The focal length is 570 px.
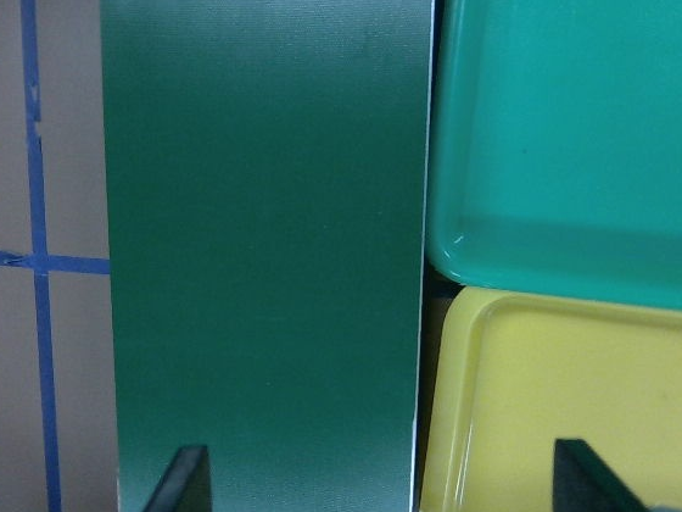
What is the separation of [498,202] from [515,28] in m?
0.089

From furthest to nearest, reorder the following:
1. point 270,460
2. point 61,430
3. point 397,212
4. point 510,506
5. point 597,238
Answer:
point 61,430, point 510,506, point 597,238, point 270,460, point 397,212

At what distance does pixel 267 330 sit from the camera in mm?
266

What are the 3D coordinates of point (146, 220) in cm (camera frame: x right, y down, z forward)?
(-9.1, -1.7, 26.6)

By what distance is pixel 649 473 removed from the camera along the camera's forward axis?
1.039 ft

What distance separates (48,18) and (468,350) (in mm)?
309

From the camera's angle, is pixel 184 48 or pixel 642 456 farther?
pixel 642 456

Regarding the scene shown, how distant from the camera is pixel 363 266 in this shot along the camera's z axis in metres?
0.254

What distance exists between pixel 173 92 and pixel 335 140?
7.7 cm

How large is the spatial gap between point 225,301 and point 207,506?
132 mm

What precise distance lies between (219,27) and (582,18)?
180 millimetres

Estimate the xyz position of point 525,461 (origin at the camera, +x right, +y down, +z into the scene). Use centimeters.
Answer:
(10.6, 11.8, 32.7)

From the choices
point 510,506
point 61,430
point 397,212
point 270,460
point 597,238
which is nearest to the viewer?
point 397,212

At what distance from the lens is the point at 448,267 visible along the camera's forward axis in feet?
0.934

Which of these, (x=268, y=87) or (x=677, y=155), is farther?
(x=677, y=155)

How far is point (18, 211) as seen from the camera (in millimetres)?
357

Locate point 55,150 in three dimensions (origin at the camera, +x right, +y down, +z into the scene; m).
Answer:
(-0.176, -0.065, 0.346)

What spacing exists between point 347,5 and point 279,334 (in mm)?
149

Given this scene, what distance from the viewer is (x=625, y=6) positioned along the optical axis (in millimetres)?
281

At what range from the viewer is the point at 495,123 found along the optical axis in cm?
29.7

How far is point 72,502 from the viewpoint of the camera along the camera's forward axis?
38.4cm

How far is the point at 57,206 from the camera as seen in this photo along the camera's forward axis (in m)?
0.352
